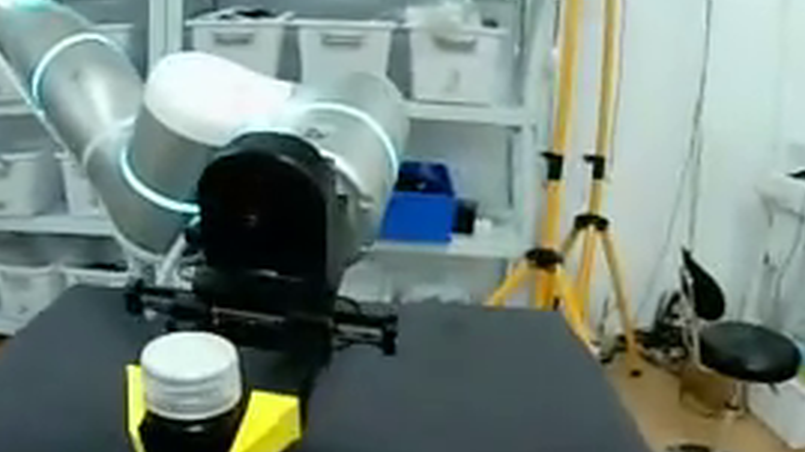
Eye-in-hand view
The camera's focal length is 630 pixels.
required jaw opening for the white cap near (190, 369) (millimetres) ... 38
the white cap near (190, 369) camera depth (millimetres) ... 238
